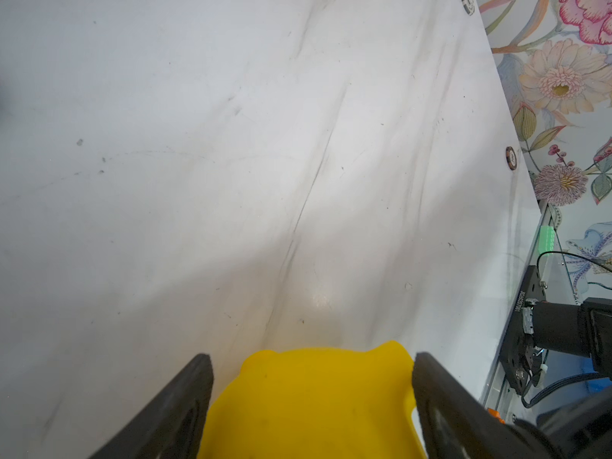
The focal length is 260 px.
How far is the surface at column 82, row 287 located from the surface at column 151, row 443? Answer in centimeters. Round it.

8

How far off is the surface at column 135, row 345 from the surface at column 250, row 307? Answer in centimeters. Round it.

6

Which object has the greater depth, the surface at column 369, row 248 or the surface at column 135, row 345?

surface at column 369, row 248

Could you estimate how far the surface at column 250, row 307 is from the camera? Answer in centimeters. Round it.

15

